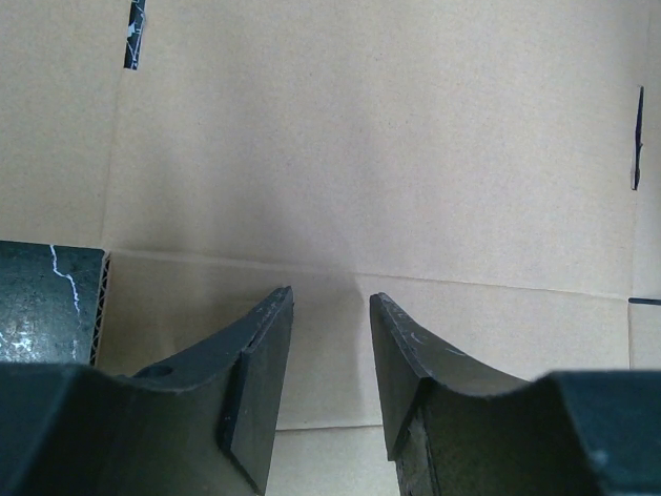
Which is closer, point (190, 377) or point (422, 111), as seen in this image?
point (190, 377)

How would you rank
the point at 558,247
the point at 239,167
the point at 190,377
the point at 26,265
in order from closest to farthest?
the point at 190,377
the point at 26,265
the point at 239,167
the point at 558,247

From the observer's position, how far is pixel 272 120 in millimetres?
149

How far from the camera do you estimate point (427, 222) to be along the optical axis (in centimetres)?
17.2

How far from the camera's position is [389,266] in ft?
0.538

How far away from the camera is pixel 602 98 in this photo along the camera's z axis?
0.714 ft

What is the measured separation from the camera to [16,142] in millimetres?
120

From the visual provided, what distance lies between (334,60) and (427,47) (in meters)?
0.046

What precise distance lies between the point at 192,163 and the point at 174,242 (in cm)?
2.7

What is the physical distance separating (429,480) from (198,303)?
94 mm

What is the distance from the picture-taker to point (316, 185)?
154mm

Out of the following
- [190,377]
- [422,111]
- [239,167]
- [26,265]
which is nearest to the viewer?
[190,377]

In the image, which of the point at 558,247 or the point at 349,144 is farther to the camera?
the point at 558,247

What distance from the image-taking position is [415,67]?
6.84 inches

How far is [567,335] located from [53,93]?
0.233m

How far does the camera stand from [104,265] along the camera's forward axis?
0.127 metres

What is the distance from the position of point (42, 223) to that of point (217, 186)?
2.08 inches

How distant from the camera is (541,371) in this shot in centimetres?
19.2

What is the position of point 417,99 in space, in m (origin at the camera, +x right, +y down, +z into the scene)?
(0.037, -0.063, 0.173)

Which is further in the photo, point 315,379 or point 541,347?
point 541,347

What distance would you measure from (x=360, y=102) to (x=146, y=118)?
0.079 metres

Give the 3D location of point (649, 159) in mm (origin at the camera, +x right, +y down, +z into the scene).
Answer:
(181, -50, 229)

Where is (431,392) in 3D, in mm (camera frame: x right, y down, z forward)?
(15, 22, 63)
